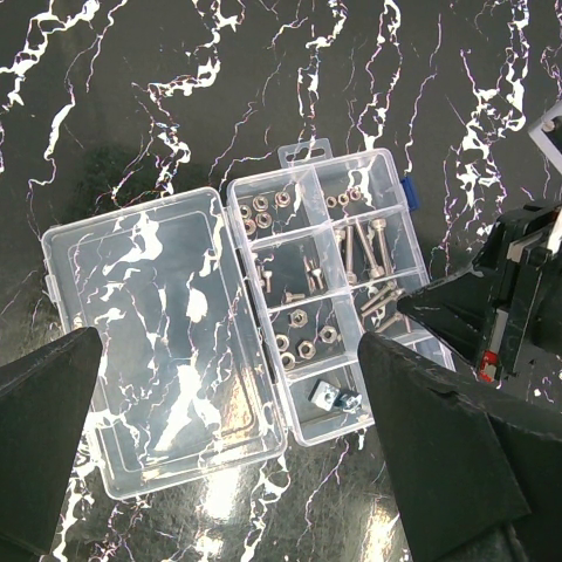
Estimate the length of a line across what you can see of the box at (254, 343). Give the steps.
True size ≈ 21.1 cm
Edge pixels: (210, 189), (285, 449)
Size in pixels = √((285 − 210)² + (449 − 189)²) = 271 px
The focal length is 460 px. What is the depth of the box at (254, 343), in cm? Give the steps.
Distance = focal length × true size / size in pixels = 460 × 21.1 / 271 = 35.8 cm
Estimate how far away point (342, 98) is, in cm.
39.4
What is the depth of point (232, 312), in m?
0.360
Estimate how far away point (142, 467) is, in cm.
33.8
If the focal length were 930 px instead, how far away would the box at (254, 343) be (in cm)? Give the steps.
Distance = focal length × true size / size in pixels = 930 × 21.1 / 271 = 72.4 cm
